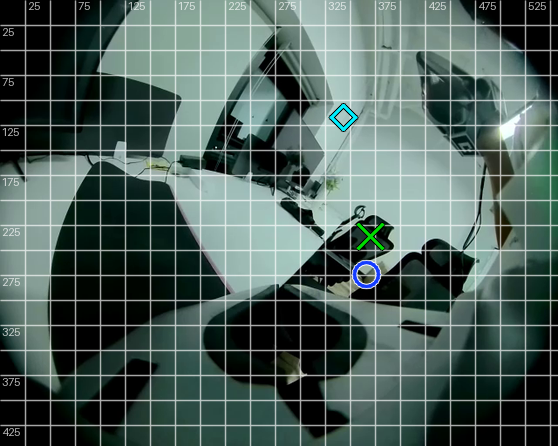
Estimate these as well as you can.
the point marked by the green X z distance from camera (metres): 1.27
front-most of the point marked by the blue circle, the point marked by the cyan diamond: point marked by the cyan diamond
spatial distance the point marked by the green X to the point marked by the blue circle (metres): 1.82
